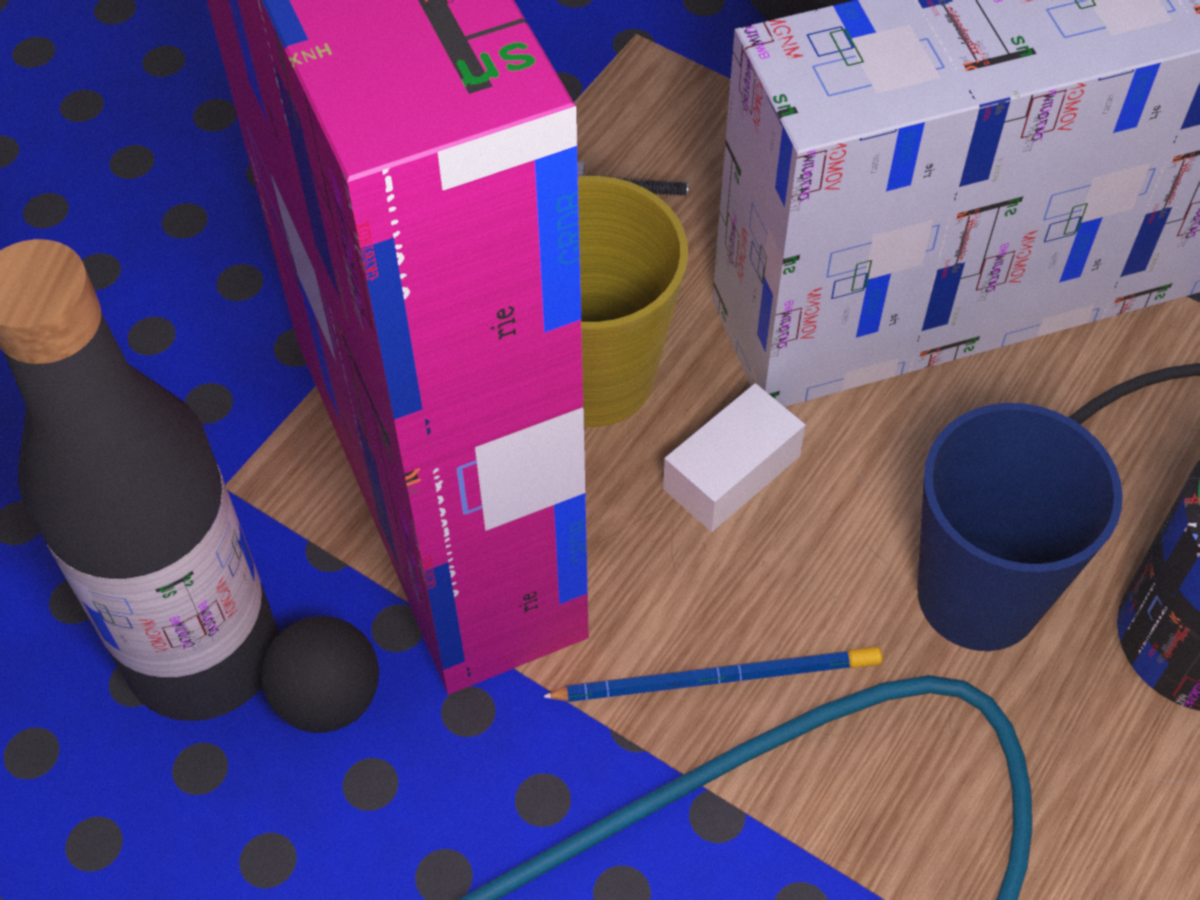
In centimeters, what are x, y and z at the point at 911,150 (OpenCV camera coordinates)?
(10.8, -10.4, 60.2)

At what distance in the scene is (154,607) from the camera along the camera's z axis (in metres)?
0.571

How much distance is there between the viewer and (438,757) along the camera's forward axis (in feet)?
2.106

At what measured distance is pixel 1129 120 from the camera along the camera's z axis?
24.72 inches

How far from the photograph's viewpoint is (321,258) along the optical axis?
1.710ft

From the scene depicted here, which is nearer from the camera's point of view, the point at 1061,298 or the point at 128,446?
the point at 128,446

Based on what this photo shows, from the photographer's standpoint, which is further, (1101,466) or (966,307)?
(966,307)

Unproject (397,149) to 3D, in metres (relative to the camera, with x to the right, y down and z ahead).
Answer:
(-0.048, -0.071, 0.408)

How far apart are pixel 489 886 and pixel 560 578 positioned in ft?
0.364

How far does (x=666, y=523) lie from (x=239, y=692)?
0.587ft

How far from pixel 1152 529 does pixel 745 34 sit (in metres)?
0.258

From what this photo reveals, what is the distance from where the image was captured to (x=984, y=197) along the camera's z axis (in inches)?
25.18

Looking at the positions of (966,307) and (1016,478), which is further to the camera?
(966,307)

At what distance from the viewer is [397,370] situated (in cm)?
47.2

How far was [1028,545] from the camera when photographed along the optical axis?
66.9cm

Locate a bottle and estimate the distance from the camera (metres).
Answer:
(129, 498), 0.525 metres

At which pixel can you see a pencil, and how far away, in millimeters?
(719, 675), 650 millimeters

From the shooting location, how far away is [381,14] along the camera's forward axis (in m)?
0.431

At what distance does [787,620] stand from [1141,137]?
224mm
